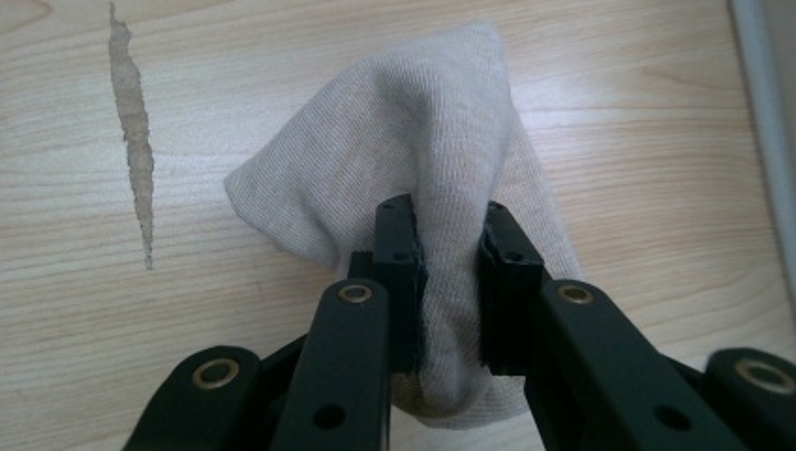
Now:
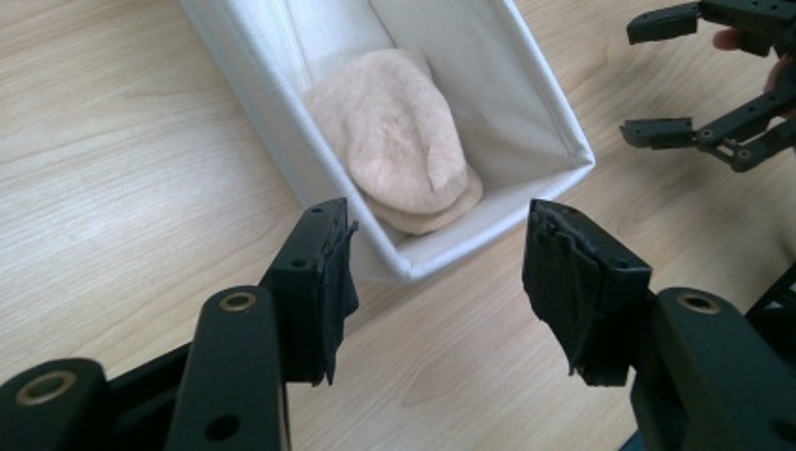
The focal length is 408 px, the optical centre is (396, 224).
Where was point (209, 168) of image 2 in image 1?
[701, 182]
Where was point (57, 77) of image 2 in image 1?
[589, 32]
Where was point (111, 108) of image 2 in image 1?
[628, 81]
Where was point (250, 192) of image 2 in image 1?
[734, 225]
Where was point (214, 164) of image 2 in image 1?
[707, 179]
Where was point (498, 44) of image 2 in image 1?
out of view
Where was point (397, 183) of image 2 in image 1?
out of view
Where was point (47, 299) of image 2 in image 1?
hidden
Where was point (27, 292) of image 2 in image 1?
hidden
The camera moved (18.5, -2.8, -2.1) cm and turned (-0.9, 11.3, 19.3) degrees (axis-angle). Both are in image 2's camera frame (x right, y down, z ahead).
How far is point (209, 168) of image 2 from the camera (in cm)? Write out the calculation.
Same point in image 1: (701, 182)
Lens distortion: small
With the camera's turn undone = (701, 182) rotated by (0.9, -11.3, -19.3) degrees = (565, 105)
Parallax in x = 565 - 209 = 356 px
Pixels from centre = 565 - 396 = 169 px
Depth = (focal length * move right - pixels from centre * move ahead) / parallax = (408 * 18.5 - 169 * (-2.1)) / 356 = (7548 - (-354.9)) / 356 = 7902.9 / 356 = 22.2 cm
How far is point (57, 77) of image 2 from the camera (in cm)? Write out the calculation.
Same point in image 1: (589, 32)
Lens distortion: small
With the camera's turn undone = (589, 32) rotated by (0.9, -11.3, -19.3) degrees = (431, -3)
Parallax in x = 431 - 57 = 374 px
Pixels from centre = 431 - 396 = 35 px
Depth = (focal length * move right - pixels from centre * move ahead) / parallax = (408 * 18.5 - 35 * (-2.1)) / 374 = (7548 - (-73.5)) / 374 = 7621.5 / 374 = 20.4 cm
